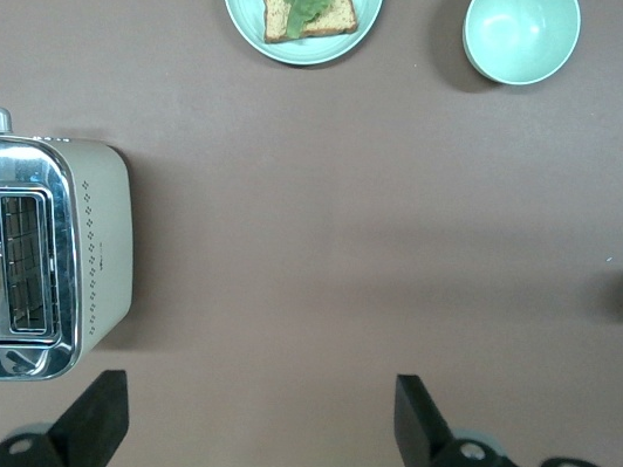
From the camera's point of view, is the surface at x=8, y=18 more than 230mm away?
yes
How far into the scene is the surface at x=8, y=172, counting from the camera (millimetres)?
419mm
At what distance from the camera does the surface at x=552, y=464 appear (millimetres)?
103mm
